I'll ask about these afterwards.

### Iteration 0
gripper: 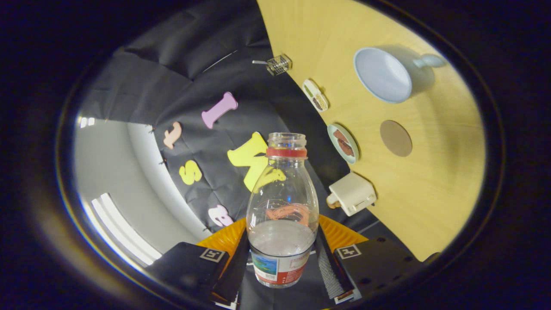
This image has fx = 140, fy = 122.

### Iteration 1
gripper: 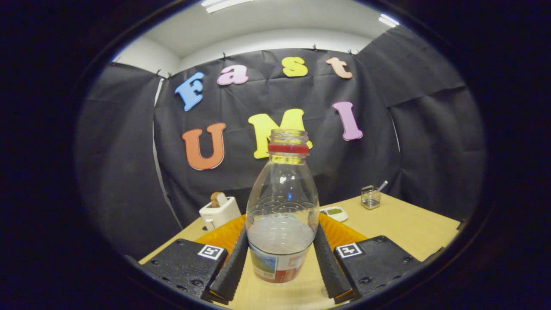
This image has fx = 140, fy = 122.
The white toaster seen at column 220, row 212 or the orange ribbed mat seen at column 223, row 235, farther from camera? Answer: The white toaster.
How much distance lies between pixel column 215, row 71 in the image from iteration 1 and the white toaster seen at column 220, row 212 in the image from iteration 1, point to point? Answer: Approximately 1082 mm.
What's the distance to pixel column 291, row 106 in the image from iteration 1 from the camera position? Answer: Approximately 798 mm.
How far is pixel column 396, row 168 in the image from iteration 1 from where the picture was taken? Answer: Approximately 785 mm.
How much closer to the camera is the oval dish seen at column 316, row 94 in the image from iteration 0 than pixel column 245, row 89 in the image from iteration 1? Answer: 329 mm.
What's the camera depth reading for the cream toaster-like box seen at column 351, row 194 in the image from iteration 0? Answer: Approximately 465 mm.
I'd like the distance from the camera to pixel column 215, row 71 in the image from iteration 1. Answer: Approximately 776 mm.
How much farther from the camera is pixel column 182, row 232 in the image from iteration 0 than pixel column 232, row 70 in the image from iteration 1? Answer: 321 mm.
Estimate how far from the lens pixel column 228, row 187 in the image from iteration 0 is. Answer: Approximately 917 mm.
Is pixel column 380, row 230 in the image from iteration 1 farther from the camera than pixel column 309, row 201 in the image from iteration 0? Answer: Yes.
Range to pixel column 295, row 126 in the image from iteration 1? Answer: Approximately 783 mm.
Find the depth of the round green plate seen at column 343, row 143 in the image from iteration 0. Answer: Approximately 492 mm.
